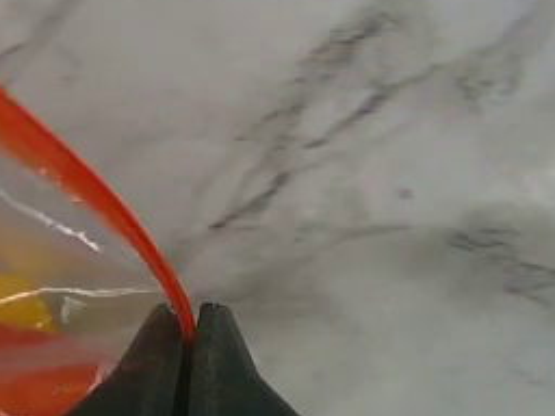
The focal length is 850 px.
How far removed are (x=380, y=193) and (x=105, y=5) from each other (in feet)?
0.37

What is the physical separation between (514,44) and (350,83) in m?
0.05

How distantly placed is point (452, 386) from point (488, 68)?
0.10 m

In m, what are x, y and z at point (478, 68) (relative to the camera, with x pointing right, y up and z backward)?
(0.061, 0.043, -0.264)

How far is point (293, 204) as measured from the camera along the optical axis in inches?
10.75

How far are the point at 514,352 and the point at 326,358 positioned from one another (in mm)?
57

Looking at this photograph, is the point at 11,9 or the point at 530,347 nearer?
the point at 530,347

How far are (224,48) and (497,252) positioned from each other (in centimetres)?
10.8

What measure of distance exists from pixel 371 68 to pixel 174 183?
0.242 feet

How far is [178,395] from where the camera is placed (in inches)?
4.09

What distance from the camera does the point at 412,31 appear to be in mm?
268

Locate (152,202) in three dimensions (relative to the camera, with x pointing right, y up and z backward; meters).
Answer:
(-0.042, 0.002, -0.282)

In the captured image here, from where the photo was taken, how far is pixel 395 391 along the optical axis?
0.26 meters

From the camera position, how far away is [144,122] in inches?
11.20

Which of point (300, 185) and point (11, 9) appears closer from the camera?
point (300, 185)

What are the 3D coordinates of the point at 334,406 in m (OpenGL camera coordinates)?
(0.018, -0.062, -0.267)

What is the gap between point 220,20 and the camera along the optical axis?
28.1 cm

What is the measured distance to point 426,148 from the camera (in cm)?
26.6

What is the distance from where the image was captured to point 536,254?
25.8cm

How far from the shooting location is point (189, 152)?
0.28 metres

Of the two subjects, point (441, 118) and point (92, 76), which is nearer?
point (441, 118)
